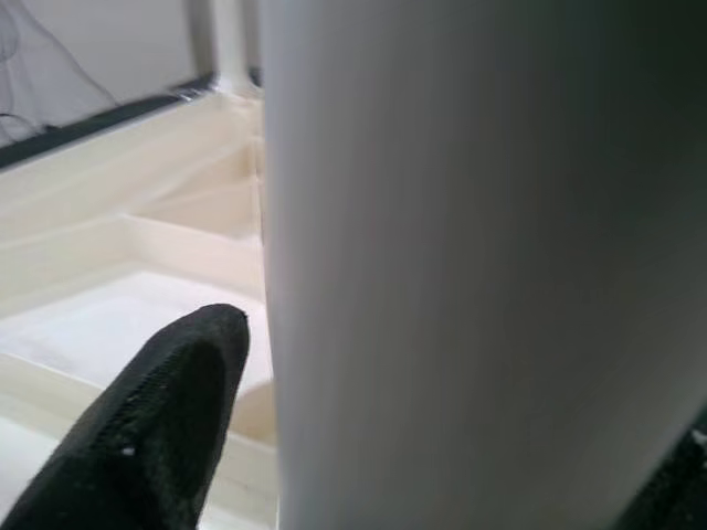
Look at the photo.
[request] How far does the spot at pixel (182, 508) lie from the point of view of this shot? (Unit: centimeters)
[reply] 6.7
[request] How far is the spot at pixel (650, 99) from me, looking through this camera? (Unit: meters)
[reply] 0.048
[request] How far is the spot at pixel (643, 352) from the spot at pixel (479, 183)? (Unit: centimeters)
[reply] 3.3
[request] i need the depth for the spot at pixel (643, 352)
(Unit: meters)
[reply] 0.060
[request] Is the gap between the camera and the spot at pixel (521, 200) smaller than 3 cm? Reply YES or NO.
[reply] NO
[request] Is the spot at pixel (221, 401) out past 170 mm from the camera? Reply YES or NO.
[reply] NO
